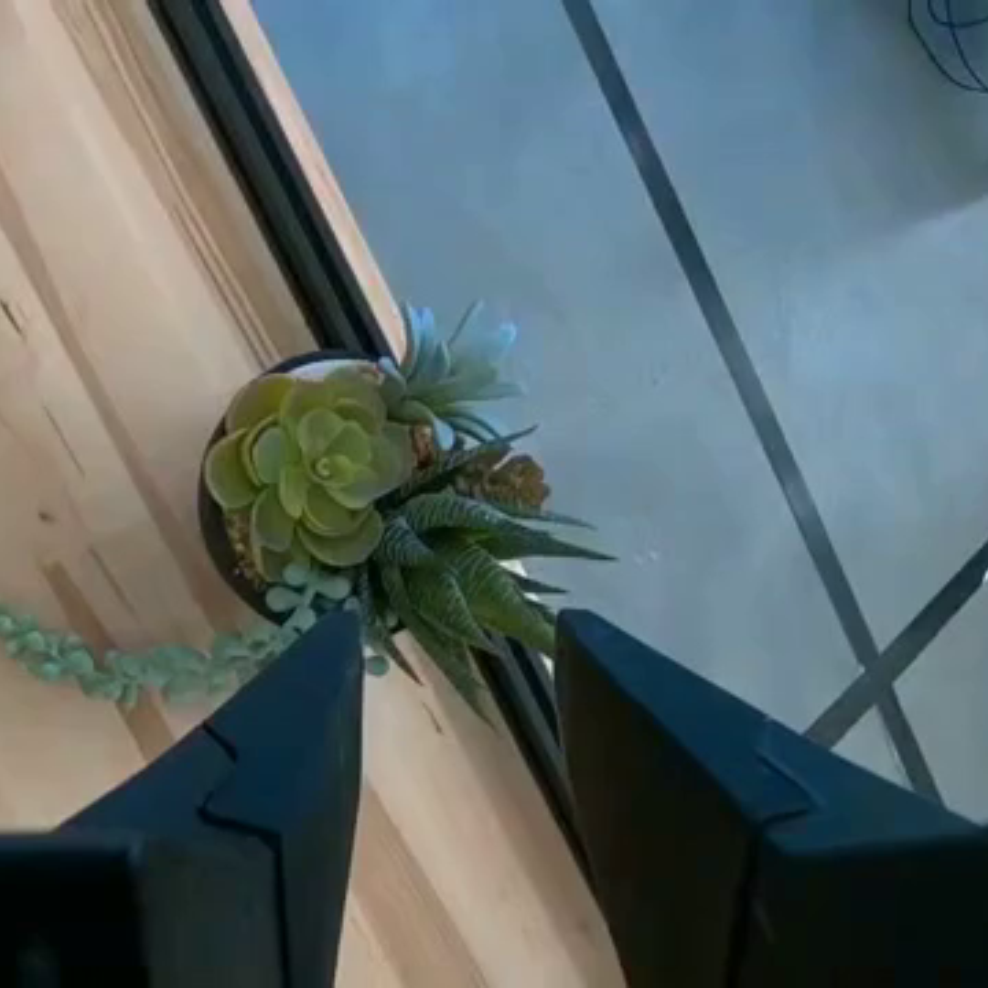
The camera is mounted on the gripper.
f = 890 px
| left or right from the gripper to the potted plant near x=371, y=498 | left |
| the small green plant near x=443, y=380 approach depth from the fingertips (mm) | 200 |
| tool tip to the potted plant near x=371, y=498 along axis (mm) | 177 |
